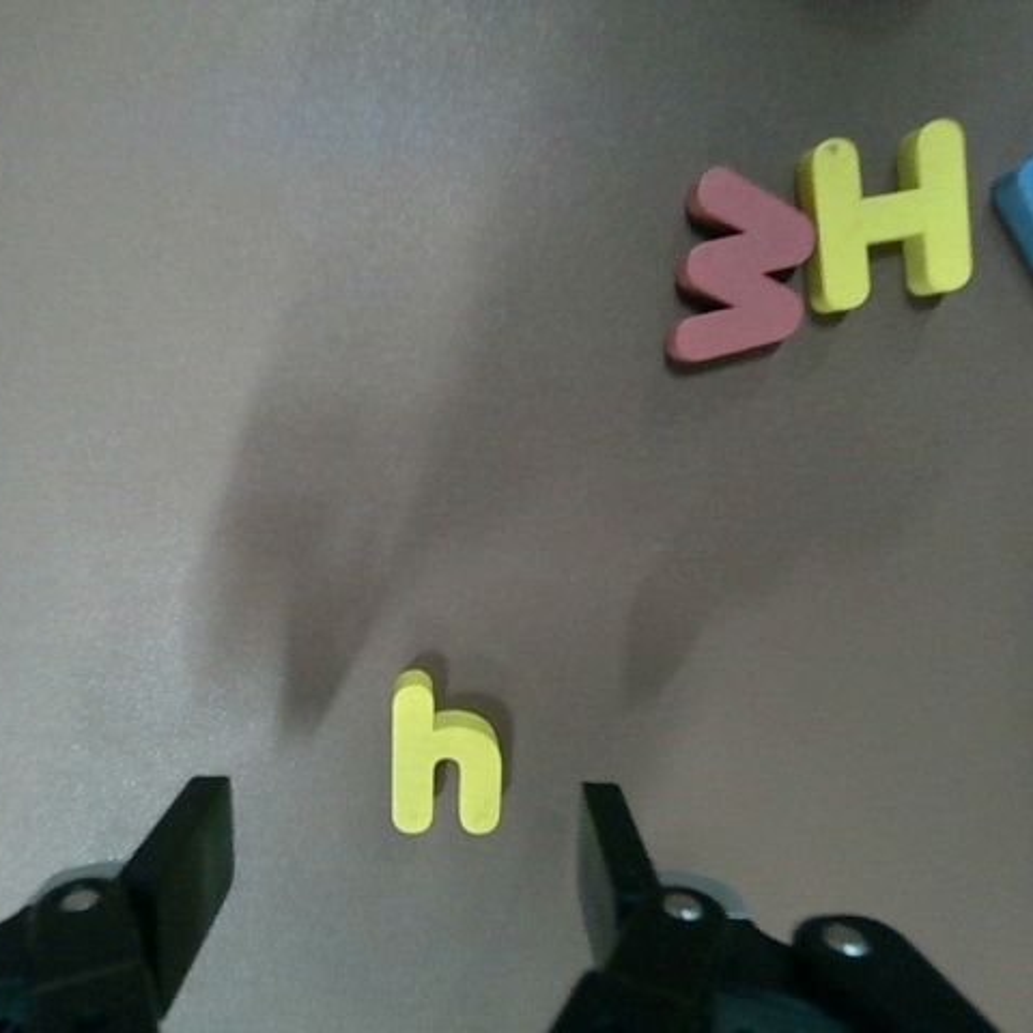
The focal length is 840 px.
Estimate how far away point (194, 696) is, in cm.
17.9
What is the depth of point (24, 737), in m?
0.18
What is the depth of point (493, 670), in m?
0.18
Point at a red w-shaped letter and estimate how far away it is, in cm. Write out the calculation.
Position in the image: (724, 270)
Edge pixels: (731, 353), (756, 189)
Span in pixels = √((756 - 731)² + (353 - 189)²) = 166 px
Actual span ≈ 3.1 cm
Distance from the camera = focal length × actual span / span in pixels = 840 × 3.1 / 166 = 15.7 cm
